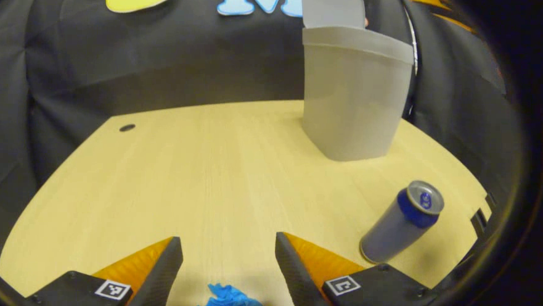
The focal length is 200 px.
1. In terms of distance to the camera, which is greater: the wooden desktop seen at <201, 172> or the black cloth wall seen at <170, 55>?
black cloth wall
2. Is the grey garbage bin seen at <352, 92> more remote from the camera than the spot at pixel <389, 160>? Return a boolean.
false
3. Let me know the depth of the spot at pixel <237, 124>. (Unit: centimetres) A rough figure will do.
57
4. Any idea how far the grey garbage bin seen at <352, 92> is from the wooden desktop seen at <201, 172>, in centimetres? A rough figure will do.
35
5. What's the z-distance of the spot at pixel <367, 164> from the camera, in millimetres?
426
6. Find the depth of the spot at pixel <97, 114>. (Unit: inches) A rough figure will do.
24
